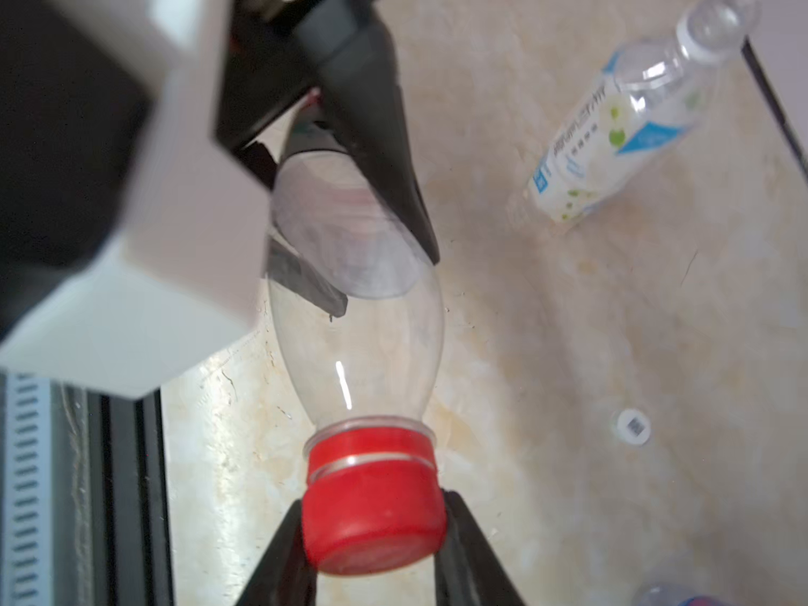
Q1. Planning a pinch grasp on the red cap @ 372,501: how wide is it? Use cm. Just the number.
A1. 3.0

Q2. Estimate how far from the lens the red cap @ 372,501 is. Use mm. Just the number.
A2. 72

